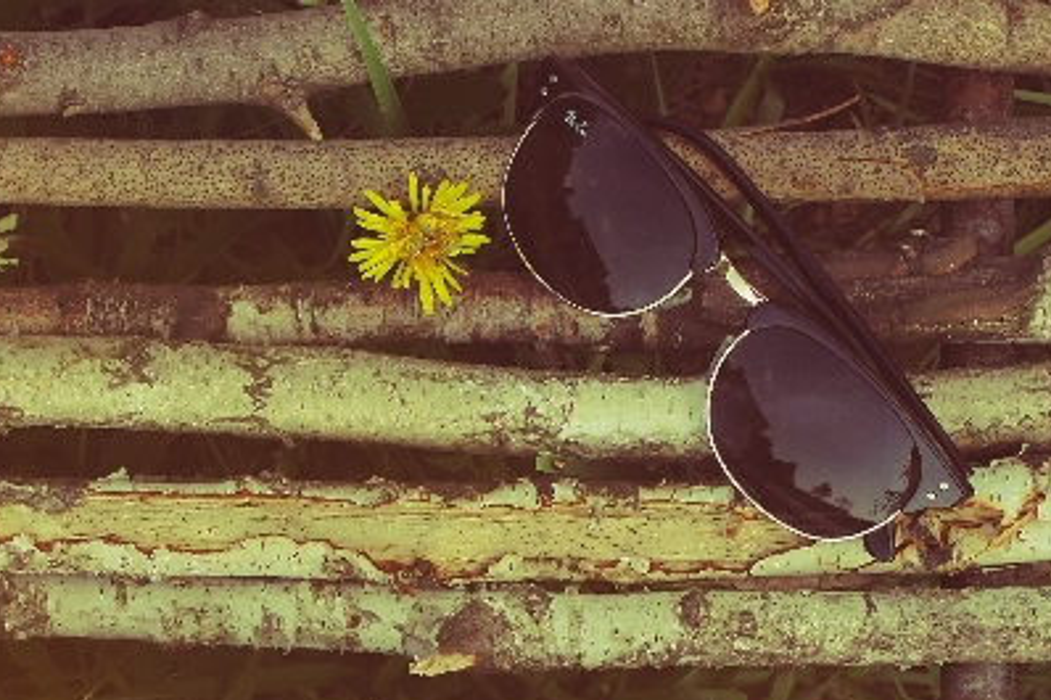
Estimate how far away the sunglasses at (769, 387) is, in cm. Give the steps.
Opposite edges: (548, 66), (964, 501)
Physical size ~ 13.9 cm
Size in the image = sqrt((964 - 548)**2 + (501 - 66)**2) = 602 px
Focal length ~ 2620 px
Depth = focal length * physical size / size in the image = 2620 * 13.9 / 602 = 60.5 cm
